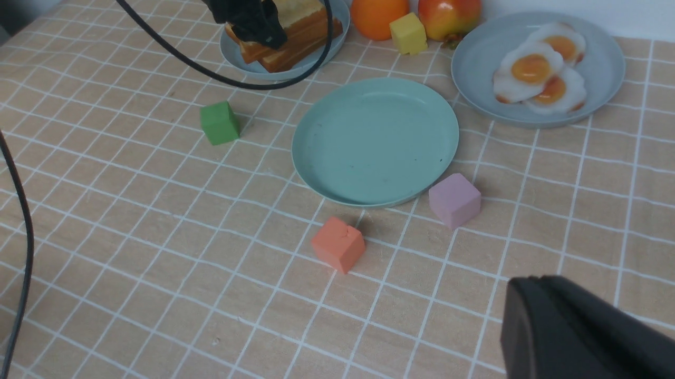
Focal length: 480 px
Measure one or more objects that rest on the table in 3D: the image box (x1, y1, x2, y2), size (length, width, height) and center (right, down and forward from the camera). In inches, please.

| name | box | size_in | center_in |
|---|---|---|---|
| orange cube | [311, 217, 365, 274] | [1.5, 1.5, 1.4] | [0.1, 2.2, 18.1] |
| purple cube | [429, 173, 481, 230] | [1.5, 1.4, 1.3] | [4.5, 0.6, 18.2] |
| blue-gray plate | [451, 12, 625, 128] | [6.9, 6.8, 0.7] | [9.0, -5.6, 21.9] |

